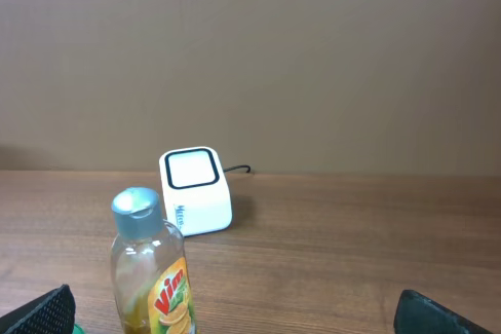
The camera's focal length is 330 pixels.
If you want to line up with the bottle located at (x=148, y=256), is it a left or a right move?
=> The answer is left.
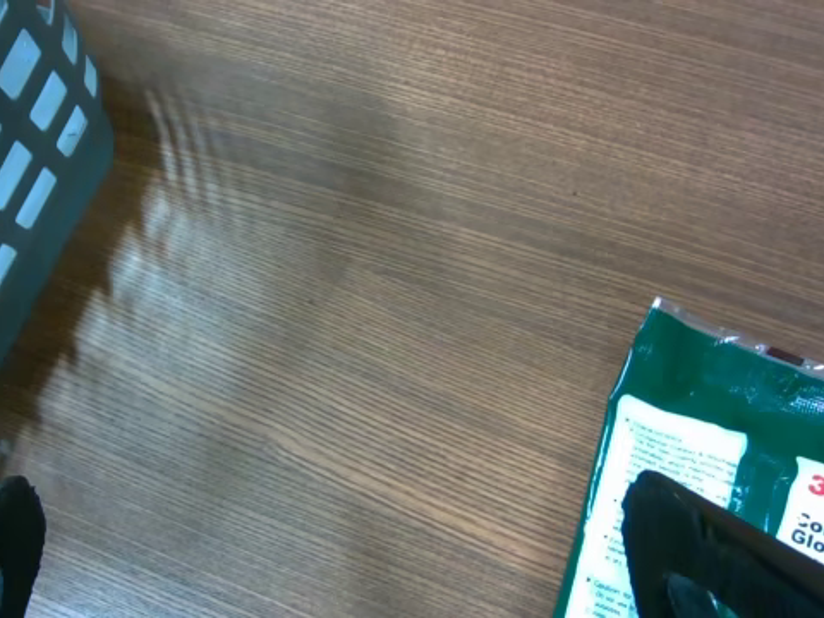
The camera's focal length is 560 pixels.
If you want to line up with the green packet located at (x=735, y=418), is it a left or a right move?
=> The answer is right.
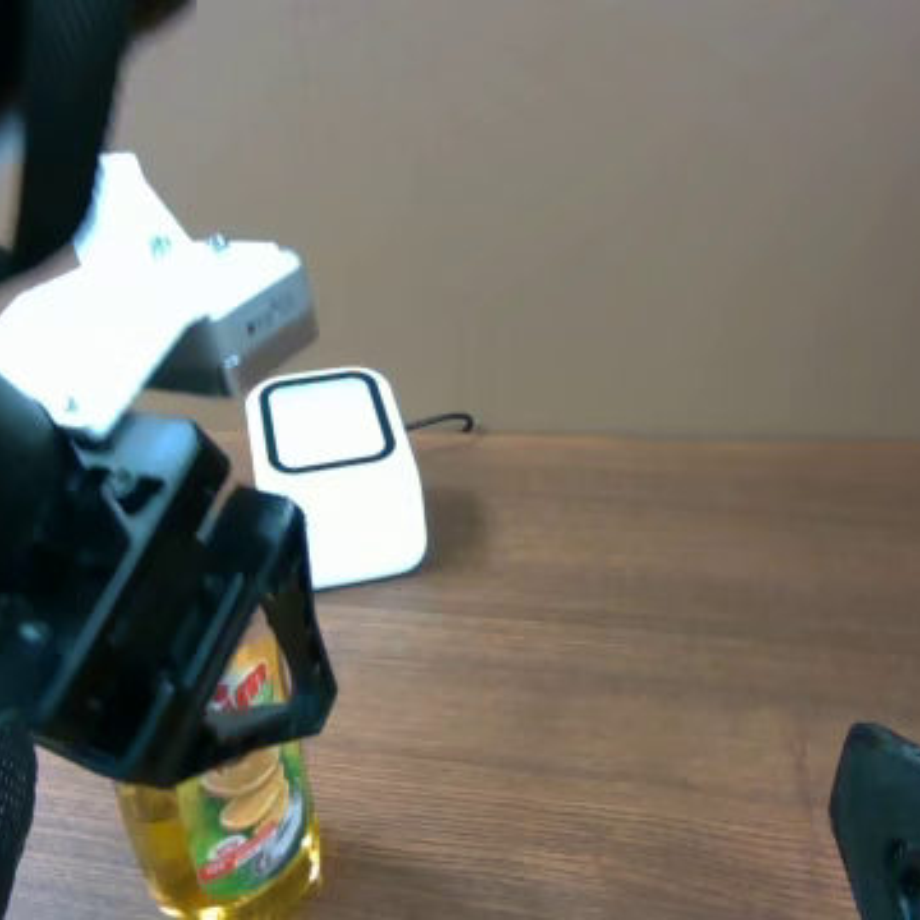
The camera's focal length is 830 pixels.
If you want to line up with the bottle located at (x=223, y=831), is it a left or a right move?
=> The answer is left.
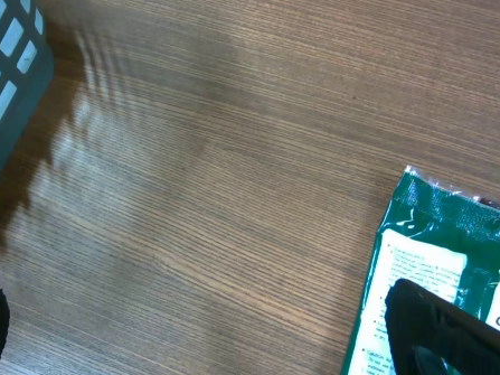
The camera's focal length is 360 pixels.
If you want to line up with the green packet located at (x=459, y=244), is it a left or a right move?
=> The answer is right.
